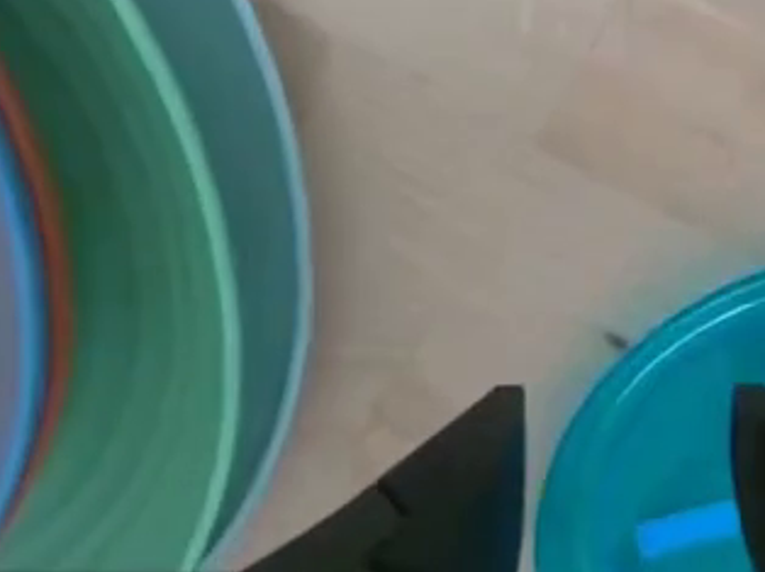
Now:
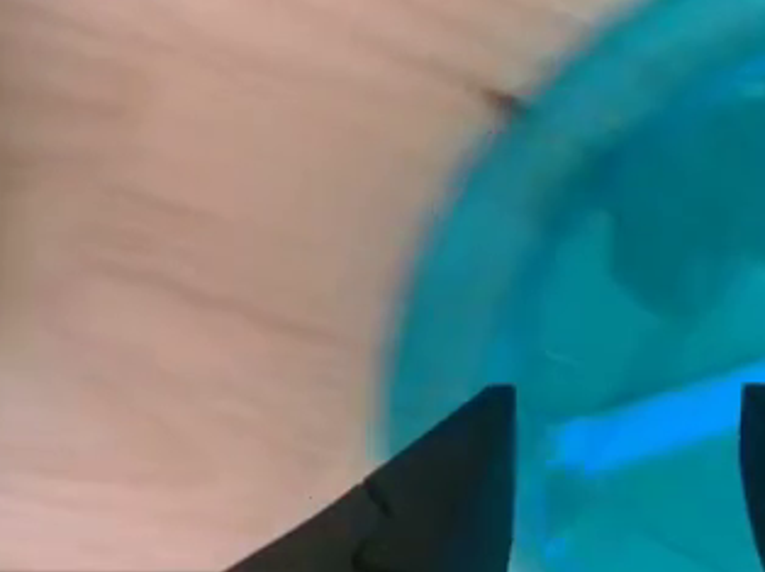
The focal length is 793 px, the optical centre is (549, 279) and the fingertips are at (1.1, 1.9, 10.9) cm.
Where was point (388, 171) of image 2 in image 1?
[553, 375]
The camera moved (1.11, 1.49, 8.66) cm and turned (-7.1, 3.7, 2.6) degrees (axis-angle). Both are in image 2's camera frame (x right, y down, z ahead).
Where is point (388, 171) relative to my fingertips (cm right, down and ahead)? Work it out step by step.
In image 1: (553, 375)
Lens distortion: small
Corrected for the turn = (553, 375) rotated by (7.1, -3.7, -2.6) degrees = (504, 277)
Disparity in x = 504 - 388 = 116 px
Pixels from centre = 504 - 549 = -45 px
Depth = (focal length * move right - pixels from centre * move ahead) / disparity = (793 * 1.11 - (-45) * 8.66) / 116 = (880.23 - (-389.7)) / 116 = 1269.93 / 116 = 10.9 cm
Right of the camera = (x - centre x) * depth / focal length = (388 - 549) * 10.9 / 793 = -2.2 cm
Down from the camera = (y - centre y) * depth / focal length = (171 - 279) * 10.9 / 793 = -1.5 cm
Offset = (right, down, depth) - fingertips = (-2.2, -1.5, 10.9) - (1.1, 1.9, 10.9) = (-3.3, -3.4, 0.0) cm
Would closing now pinch that exact spot? no
